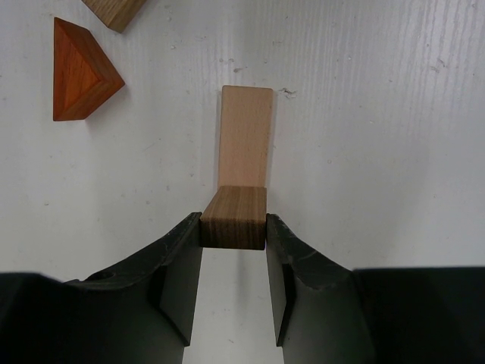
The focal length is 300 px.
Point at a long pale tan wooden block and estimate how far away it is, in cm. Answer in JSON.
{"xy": [246, 114], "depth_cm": 17.6}
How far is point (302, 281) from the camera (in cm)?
6.2
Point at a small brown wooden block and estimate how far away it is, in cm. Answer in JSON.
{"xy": [86, 79], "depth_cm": 16.9}
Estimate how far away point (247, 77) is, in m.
0.18
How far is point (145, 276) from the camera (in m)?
0.07
